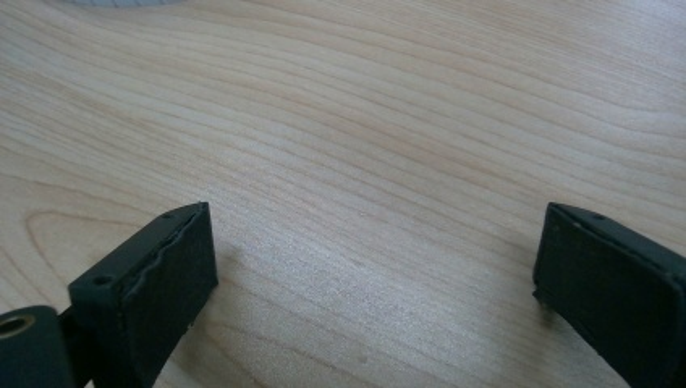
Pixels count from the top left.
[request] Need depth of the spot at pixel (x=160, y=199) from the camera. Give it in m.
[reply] 0.109 m
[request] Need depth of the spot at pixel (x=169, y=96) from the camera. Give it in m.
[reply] 0.128 m
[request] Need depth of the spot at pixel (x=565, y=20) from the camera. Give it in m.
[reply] 0.145 m
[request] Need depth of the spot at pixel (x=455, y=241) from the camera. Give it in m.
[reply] 0.102 m
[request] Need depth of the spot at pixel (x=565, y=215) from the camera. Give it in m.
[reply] 0.074 m
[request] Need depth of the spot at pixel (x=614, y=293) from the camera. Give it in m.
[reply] 0.064 m
